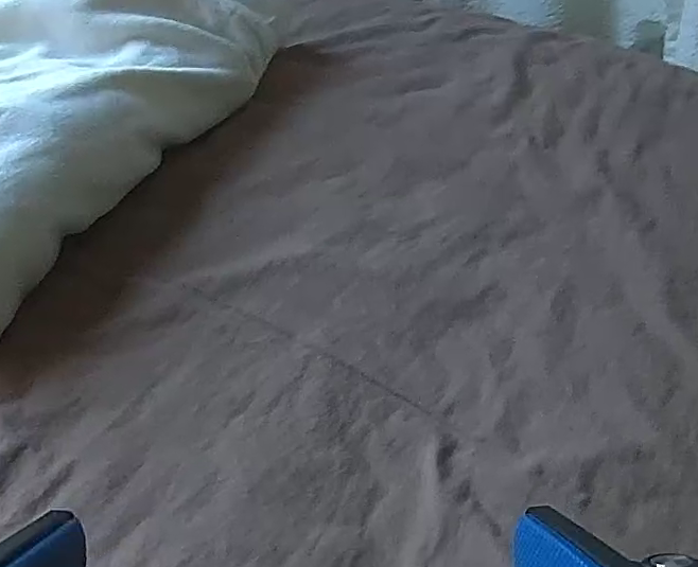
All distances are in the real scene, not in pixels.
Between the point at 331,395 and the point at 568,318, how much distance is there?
0.411 feet

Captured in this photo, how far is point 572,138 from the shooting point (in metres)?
0.513

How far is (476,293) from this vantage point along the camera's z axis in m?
0.398

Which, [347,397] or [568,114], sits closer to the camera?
[347,397]

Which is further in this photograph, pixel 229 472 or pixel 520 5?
pixel 520 5

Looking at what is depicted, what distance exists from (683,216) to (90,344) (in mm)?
341

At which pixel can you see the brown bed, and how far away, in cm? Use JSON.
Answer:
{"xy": [518, 298], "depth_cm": 39.5}

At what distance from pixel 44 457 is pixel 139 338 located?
79mm

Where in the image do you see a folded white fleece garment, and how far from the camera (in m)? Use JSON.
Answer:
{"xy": [9, 149], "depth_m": 0.392}

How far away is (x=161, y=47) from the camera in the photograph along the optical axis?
486 millimetres

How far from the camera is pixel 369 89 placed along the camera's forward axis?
22.27 inches

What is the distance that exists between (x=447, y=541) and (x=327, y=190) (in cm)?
23.8

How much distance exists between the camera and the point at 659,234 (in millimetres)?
433

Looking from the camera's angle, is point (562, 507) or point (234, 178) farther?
point (234, 178)

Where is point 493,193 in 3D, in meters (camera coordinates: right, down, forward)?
(0.085, -0.054, 0.464)

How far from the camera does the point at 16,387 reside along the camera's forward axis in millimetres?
352

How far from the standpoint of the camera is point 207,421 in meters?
0.337

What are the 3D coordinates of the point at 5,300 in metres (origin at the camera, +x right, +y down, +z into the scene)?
(-0.168, 0.006, 0.368)

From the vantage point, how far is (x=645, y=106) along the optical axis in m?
0.550
